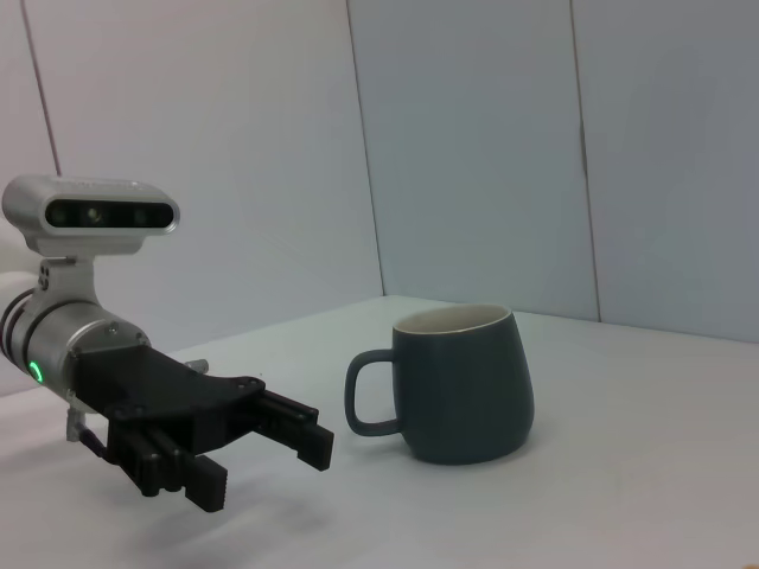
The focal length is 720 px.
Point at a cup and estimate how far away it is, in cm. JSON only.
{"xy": [463, 388], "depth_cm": 46.4}
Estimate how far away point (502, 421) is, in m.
0.467
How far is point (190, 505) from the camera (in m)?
0.467
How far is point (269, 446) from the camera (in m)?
0.551
